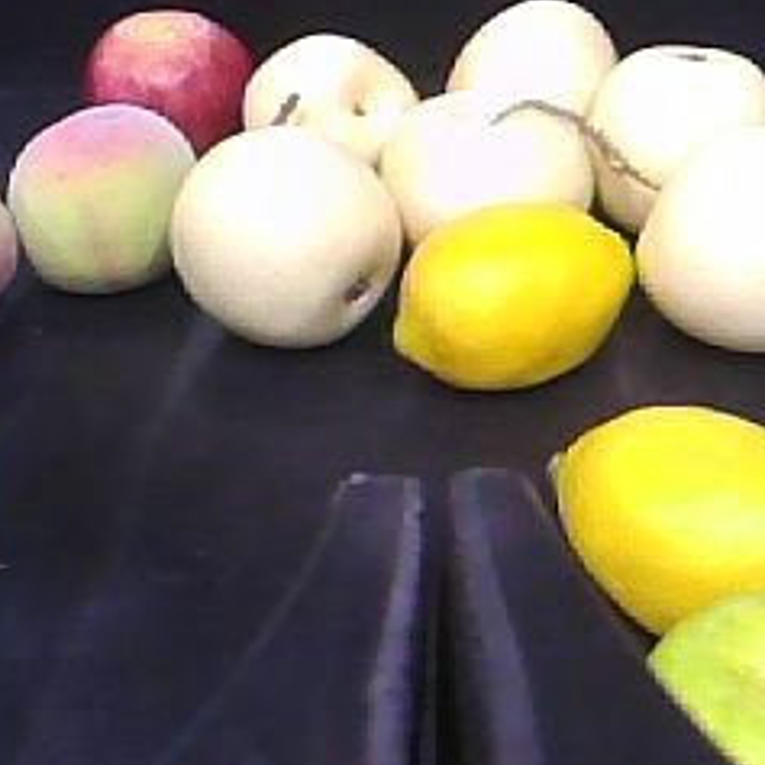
Before I do anything, I need to know how wide the lemon at (518,285) is. Answer in centimetres. -> 8.1
